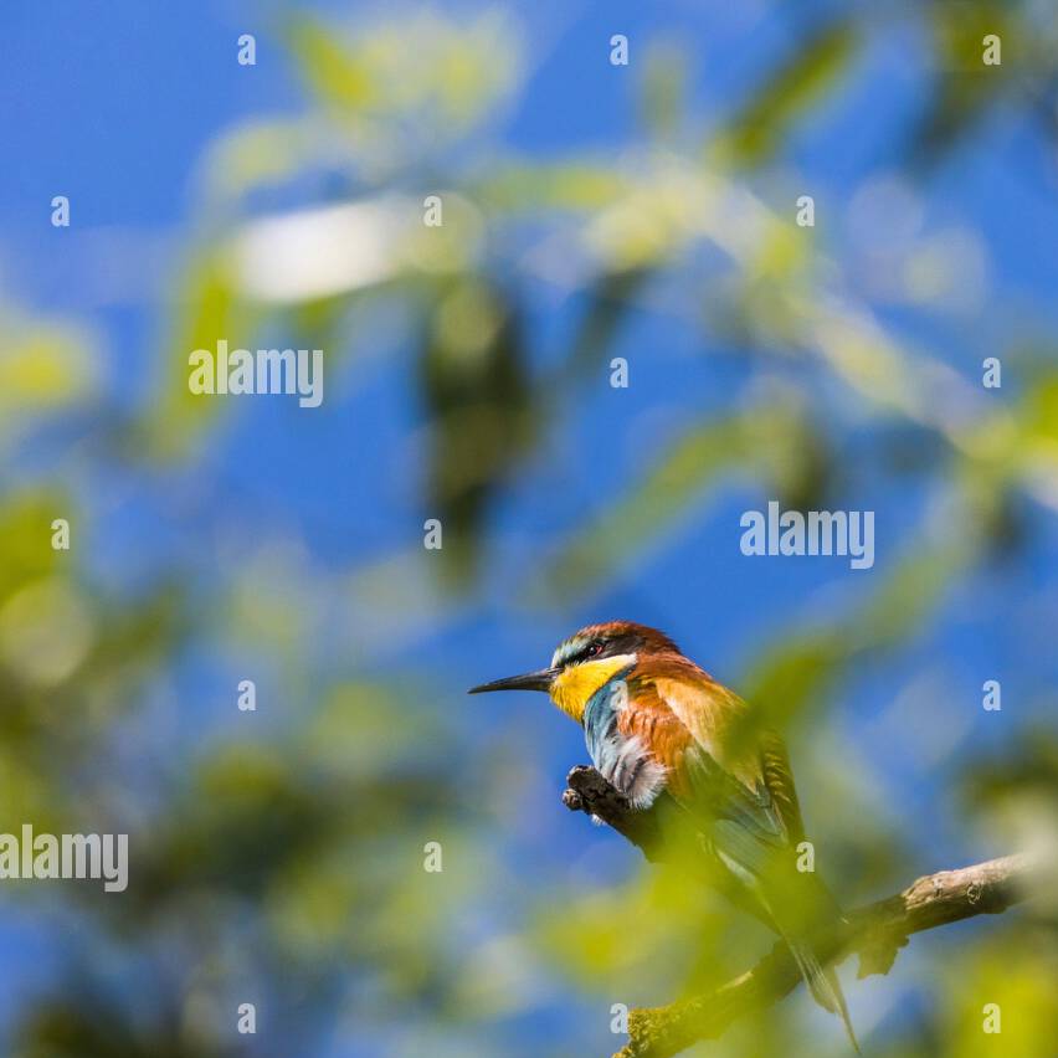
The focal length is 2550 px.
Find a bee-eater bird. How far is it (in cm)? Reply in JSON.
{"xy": [696, 774], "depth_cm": 119.0}
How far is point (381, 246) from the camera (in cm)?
117.1
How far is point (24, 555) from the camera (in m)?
1.555
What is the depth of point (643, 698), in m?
1.261
